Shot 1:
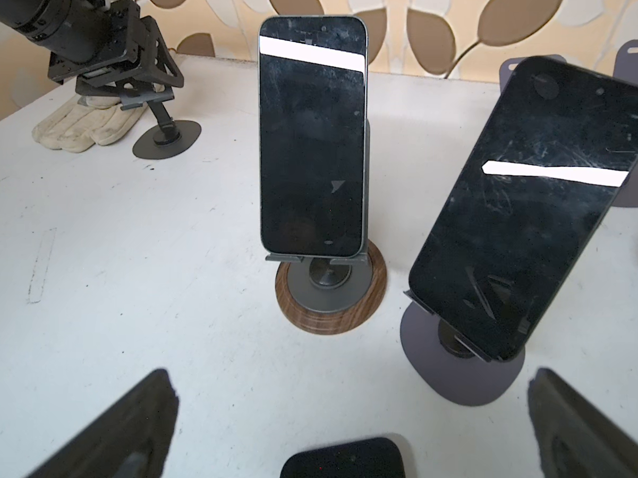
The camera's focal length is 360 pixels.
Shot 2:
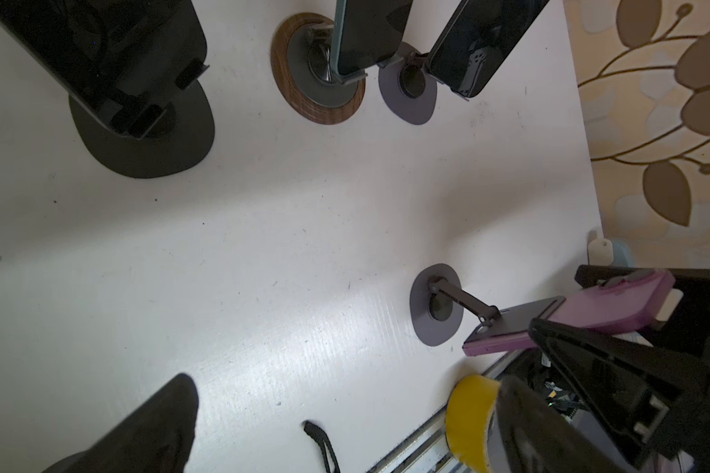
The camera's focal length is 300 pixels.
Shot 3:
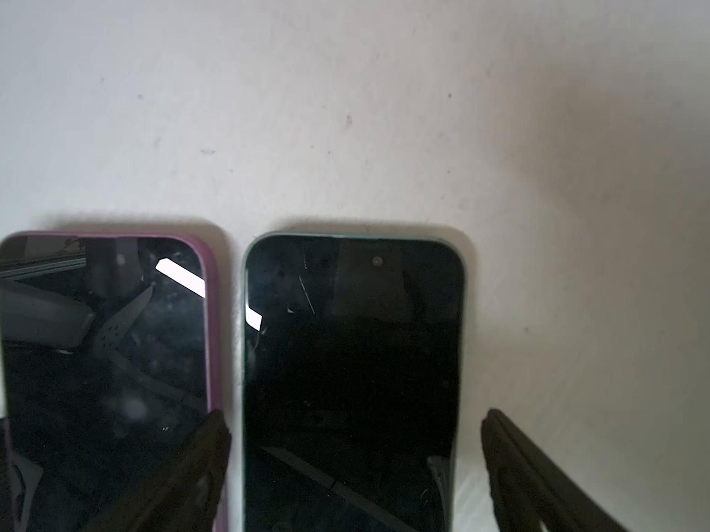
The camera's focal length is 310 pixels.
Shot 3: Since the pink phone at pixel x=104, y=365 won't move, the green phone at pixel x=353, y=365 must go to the left in the image to meet it.
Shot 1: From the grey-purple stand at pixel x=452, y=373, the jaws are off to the left as seen in the photo.
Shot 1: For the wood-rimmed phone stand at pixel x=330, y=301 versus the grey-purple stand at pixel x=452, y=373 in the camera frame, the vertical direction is up.
